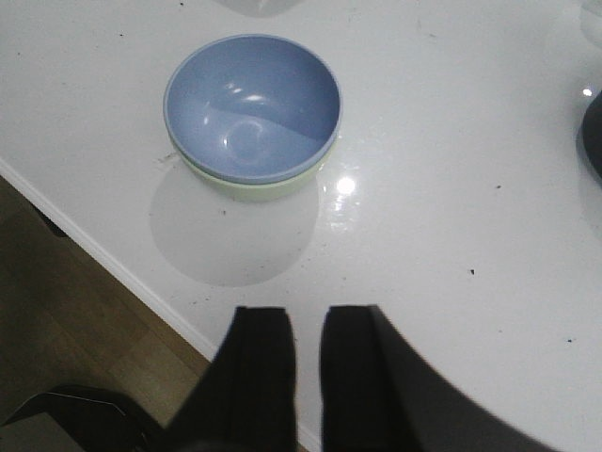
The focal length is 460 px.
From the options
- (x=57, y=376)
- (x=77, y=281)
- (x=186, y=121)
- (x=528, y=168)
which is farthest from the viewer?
(x=77, y=281)

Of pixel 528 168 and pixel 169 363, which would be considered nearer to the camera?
pixel 528 168

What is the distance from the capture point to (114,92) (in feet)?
1.45

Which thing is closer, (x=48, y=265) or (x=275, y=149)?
(x=275, y=149)

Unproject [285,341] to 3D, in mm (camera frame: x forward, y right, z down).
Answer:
(98, -3, 27)

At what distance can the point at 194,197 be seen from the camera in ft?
1.29

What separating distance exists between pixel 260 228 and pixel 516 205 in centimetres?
22.6

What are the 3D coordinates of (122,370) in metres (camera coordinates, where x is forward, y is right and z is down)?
(1.092, -0.410, 0.363)

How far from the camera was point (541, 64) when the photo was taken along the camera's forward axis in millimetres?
497

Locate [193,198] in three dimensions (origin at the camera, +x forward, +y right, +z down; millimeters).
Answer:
(393, -89, -14)

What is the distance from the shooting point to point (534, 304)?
14.41 inches

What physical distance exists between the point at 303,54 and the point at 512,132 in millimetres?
220

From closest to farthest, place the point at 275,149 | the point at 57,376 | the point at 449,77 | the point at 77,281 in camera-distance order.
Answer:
the point at 275,149
the point at 449,77
the point at 57,376
the point at 77,281

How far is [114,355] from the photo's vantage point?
1107mm

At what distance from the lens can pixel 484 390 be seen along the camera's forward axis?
33.3 cm

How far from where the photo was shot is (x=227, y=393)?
8.4 centimetres

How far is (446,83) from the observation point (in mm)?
475

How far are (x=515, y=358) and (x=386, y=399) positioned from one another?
0.998 feet

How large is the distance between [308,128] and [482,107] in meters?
0.19

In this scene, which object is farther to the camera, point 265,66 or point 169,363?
point 169,363

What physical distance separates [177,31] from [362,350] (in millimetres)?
467

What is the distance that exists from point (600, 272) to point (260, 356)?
1.270 feet

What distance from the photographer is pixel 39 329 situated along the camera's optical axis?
112.5 centimetres
